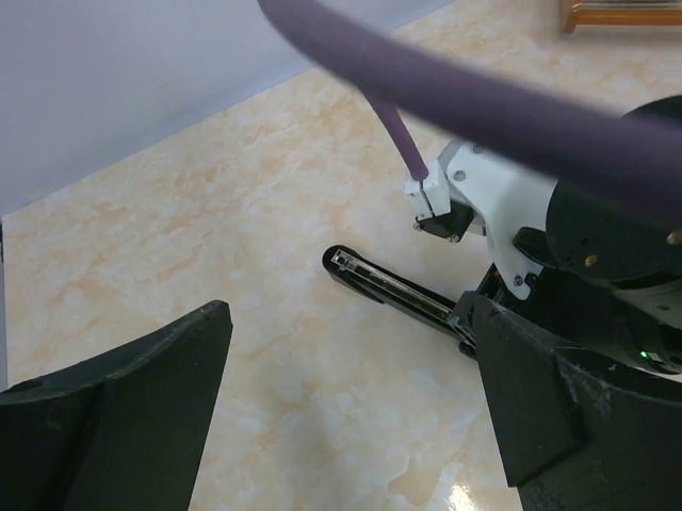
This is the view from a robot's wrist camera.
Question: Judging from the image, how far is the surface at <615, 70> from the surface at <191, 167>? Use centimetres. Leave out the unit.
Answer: 47.9

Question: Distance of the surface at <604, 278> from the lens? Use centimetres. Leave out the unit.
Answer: 11.3

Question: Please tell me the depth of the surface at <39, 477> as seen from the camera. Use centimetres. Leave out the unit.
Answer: 6.3

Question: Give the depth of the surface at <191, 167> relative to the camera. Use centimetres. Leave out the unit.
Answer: 48.7

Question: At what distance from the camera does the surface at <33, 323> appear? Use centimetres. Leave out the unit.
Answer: 43.3

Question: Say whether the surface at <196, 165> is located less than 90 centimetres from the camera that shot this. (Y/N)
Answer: Y

